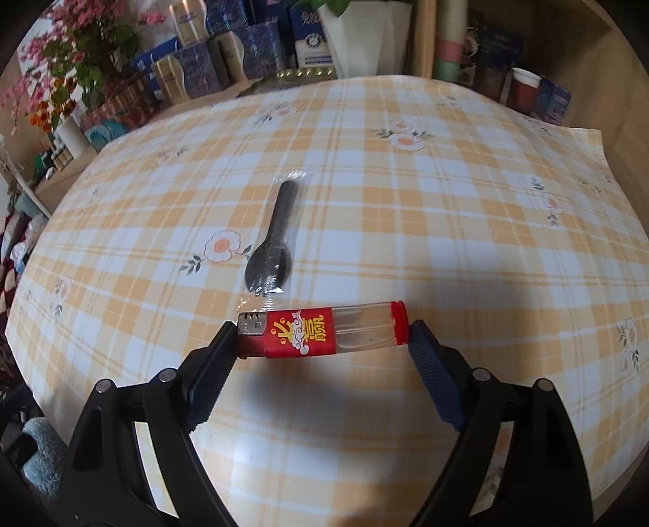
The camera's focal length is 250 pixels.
Depth reading at the spot at pixel <210, 455>? (Unit: cm)
Answer:
10.0
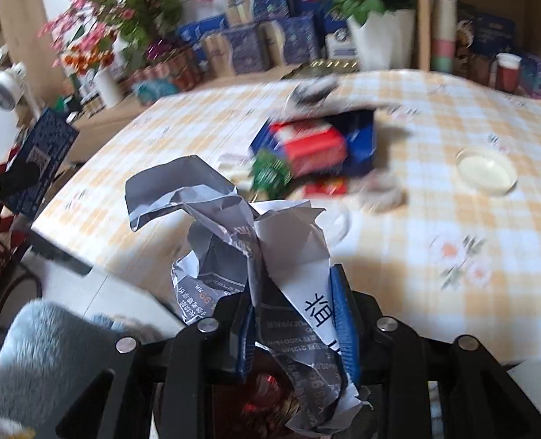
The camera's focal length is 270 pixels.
Depth reading at the spot at pixel <284, 386>? (Unit: cm)
Answer:
45.8
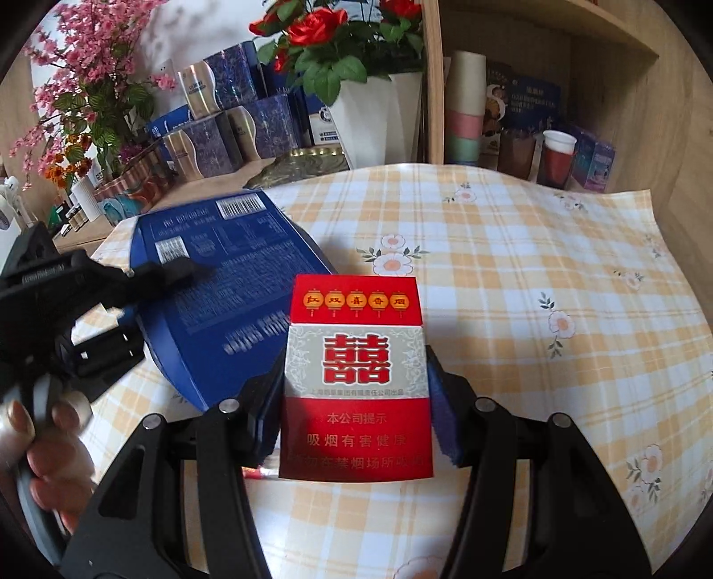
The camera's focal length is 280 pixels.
Depth reading at the spot at pixel <577, 244>? (Unit: cm)
Answer:
26.7
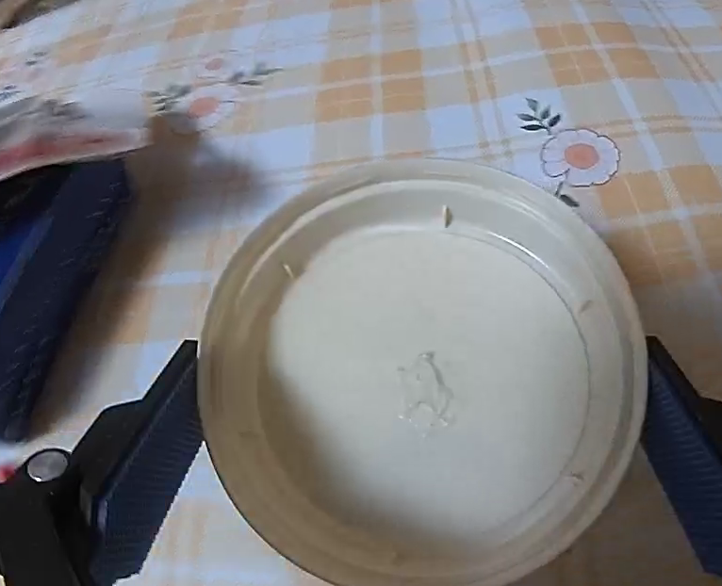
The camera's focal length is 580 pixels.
Depth reading at the spot at pixel <6, 87>? (Unit: cm)
Answer:
34.3
